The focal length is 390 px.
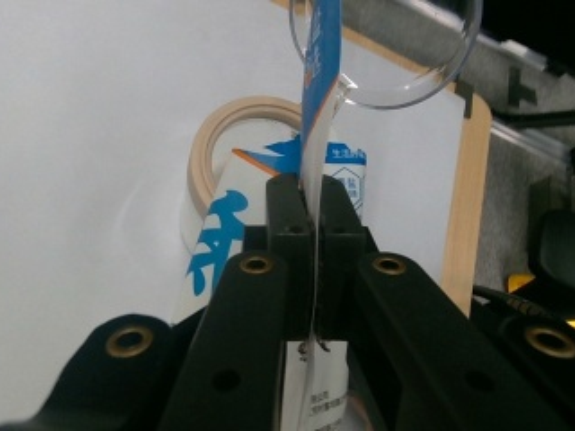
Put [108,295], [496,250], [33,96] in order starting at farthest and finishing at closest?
1. [496,250]
2. [33,96]
3. [108,295]

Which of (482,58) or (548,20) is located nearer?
(548,20)

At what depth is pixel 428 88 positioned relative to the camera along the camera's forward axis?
17.6 cm

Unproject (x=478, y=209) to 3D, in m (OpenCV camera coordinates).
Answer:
(0.174, -0.006, 0.361)

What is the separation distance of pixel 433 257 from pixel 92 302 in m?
0.25

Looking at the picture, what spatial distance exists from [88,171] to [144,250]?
0.07 m

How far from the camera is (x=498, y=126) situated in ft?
4.46

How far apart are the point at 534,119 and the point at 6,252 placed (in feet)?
5.00

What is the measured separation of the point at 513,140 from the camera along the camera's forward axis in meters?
1.38

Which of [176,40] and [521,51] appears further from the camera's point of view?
[521,51]

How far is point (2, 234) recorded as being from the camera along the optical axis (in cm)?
22.5

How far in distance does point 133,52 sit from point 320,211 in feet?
0.86

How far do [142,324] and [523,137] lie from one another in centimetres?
160.1

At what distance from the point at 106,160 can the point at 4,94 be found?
0.266ft

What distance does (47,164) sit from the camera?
246mm

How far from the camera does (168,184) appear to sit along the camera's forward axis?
266 millimetres

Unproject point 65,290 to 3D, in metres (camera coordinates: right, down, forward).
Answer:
(-0.132, 0.044, 0.225)

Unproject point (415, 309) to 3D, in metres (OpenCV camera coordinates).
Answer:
(0.021, 0.016, 0.065)

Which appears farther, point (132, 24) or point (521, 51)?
point (521, 51)

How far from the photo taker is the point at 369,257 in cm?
8.0

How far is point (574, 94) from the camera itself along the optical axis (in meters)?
1.55

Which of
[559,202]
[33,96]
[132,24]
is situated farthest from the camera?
[559,202]

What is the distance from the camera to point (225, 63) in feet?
1.03
